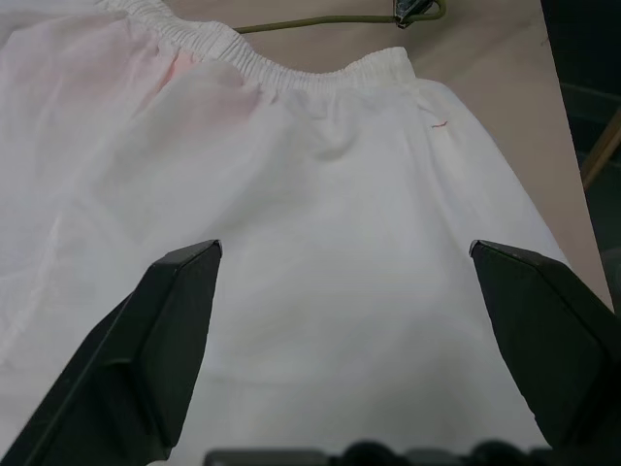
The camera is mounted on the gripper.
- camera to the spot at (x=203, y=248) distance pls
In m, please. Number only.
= 0.092
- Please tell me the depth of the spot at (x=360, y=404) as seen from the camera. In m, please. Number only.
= 0.145
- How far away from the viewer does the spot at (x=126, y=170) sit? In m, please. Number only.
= 0.214
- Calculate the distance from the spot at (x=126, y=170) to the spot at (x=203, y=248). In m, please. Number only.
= 0.150
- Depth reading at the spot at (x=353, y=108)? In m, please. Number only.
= 0.255
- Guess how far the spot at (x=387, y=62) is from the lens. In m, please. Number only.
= 0.279
